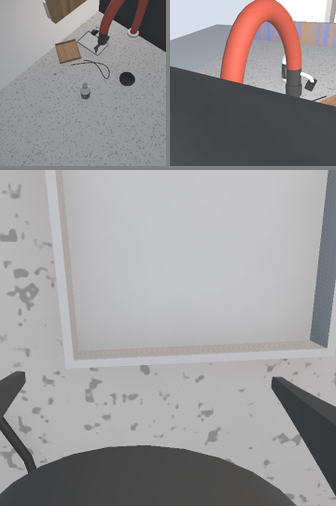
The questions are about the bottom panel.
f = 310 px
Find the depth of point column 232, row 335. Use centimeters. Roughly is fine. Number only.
18
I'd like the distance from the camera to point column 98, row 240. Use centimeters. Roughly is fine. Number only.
16
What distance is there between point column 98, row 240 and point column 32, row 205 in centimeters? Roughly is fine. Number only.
4
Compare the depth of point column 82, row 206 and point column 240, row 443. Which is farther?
point column 240, row 443
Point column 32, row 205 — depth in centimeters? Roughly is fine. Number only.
16
